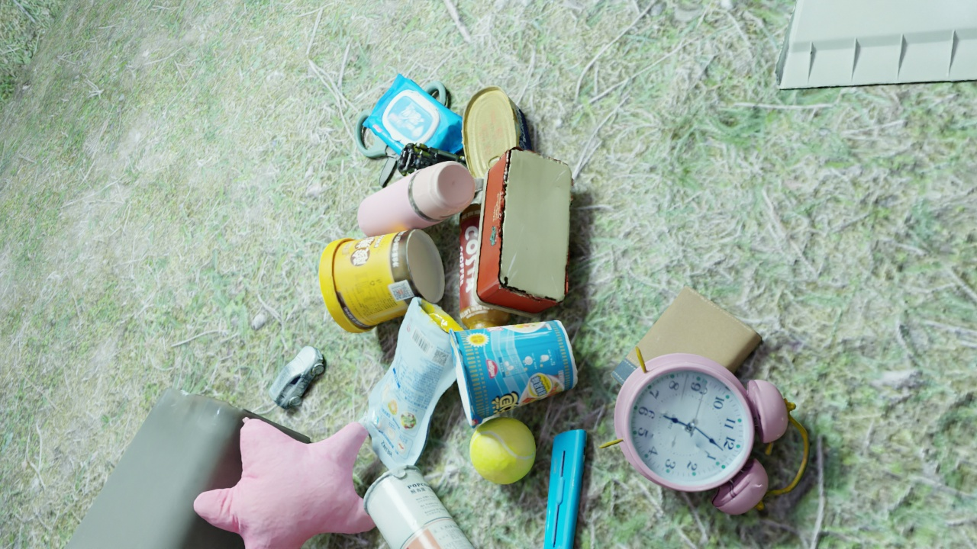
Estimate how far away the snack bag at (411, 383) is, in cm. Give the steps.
Edges: (445, 312), (380, 460)
Physical span ~ 18.1 cm
Span in the image = sqrt((445 - 380)**2 + (460 - 312)**2) = 162 px
Focal length ~ 700 px
Distance = focal length * physical span / span in the image = 700 * 18.1 / 162 = 78.2 cm
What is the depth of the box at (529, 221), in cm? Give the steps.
Edges: (529, 150), (521, 314)
Physical span ~ 17.6 cm
Span in the image = sqrt((529 - 521)**2 + (314 - 150)**2) = 164 px
Distance = focal length * physical span / span in the image = 700 * 17.6 / 164 = 75.1 cm
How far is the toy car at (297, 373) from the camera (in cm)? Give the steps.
Edges: (318, 349), (278, 405)
Physical span ~ 9.1 cm
Span in the image = sqrt((318 - 278)**2 + (405 - 349)**2) = 69 px
Distance = focal length * physical span / span in the image = 700 * 9.1 / 69 = 92.3 cm
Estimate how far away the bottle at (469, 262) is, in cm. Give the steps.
Edges: (468, 206), (502, 326)
Physical span ~ 14.0 cm
Span in the image = sqrt((502 - 468)**2 + (326 - 206)**2) = 125 px
Distance = focal length * physical span / span in the image = 700 * 14.0 / 125 = 78.4 cm
